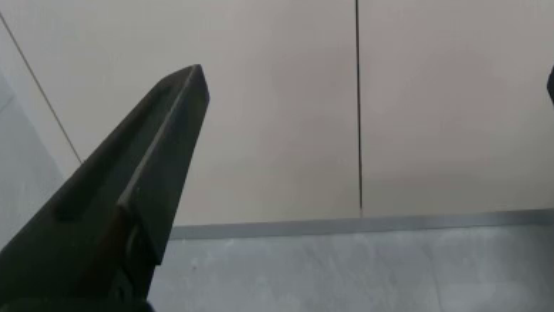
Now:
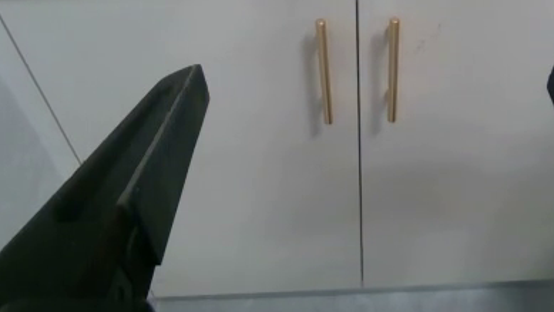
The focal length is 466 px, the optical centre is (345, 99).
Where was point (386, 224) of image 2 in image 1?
[389, 127]
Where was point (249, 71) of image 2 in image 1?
out of view
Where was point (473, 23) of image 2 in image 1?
out of view
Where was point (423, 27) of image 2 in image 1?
out of view
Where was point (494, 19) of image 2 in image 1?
out of view
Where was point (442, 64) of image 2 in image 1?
out of view
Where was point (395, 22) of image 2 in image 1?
out of view
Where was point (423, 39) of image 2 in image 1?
out of view
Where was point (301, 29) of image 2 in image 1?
out of view
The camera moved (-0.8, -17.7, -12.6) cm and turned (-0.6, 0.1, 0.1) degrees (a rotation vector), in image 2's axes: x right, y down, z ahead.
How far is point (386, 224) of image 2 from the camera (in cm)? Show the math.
Match in image 1: (389, 127)
Lens distortion: small
Without the rotation = (389, 127) rotated by (0.6, -0.1, -0.1) degrees = (388, 122)
Parallax in y = 122 - 224 = -102 px
Pixels from centre = 122 - 99 = 23 px
Depth = (focal length × move down - pixels from centre × move ahead) / parallax = (466 × (-17.7) - 23 × (-12.6)) / (-102) = (-8248.2 - (-289.8)) / (-102) = -7958.4 / (-102) = 78.0 cm
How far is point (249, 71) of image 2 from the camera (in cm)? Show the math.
Match in image 1: out of view, so can't triangulate
Depth ≈ 56.4 cm
